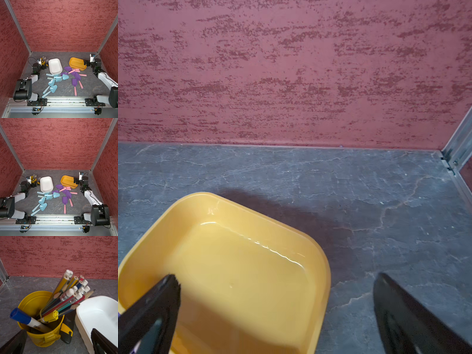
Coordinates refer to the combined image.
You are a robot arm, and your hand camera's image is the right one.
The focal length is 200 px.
- so is the empty yellow storage box located at <238, 269> left of the tool tip or what
- Yes.
- At what distance from the camera does the empty yellow storage box located at <238, 269> appear in centimetres?
- ~29.7 centimetres.
